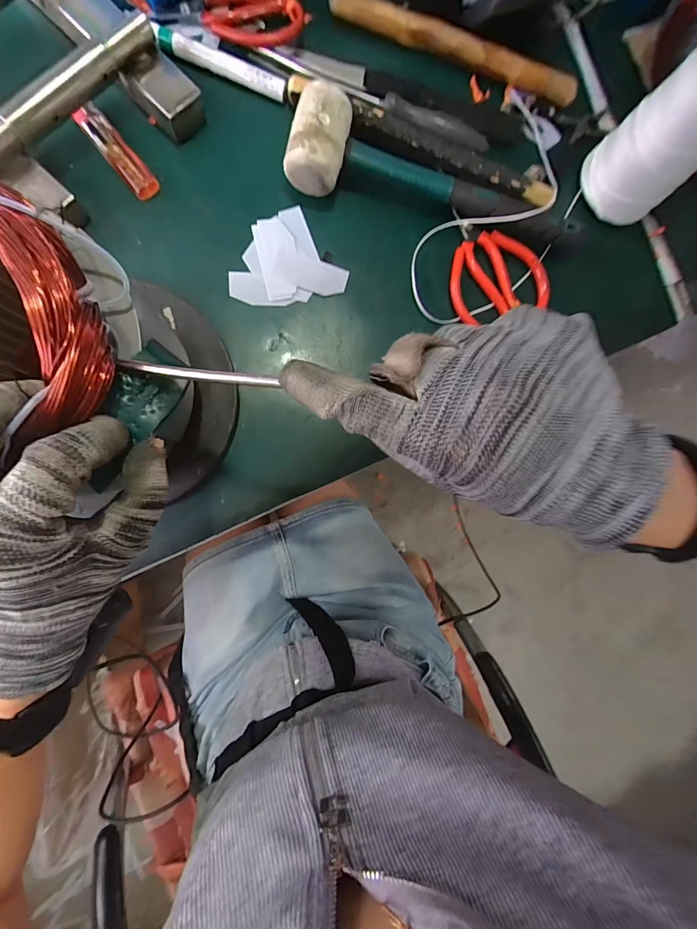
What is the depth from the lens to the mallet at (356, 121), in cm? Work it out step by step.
Edges: (282, 164), (567, 230)
Real size across the line of sight ≈ 26.8 cm
Apparent size = √((567 − 282)² + (230 − 164)²) = 293 px
Focal length ≈ 370 px
Distance = focal length × real size / apparent size = 370 × 26.8 / 293 = 33.8 cm
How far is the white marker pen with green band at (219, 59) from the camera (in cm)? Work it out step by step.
Edges: (152, 26), (286, 94)
Real size across the line of sight ≈ 13.3 cm
Apparent size = √((286 − 152)² + (94 − 26)²) = 150 px
Distance = focal length × real size / apparent size = 370 × 13.3 / 150 = 32.8 cm
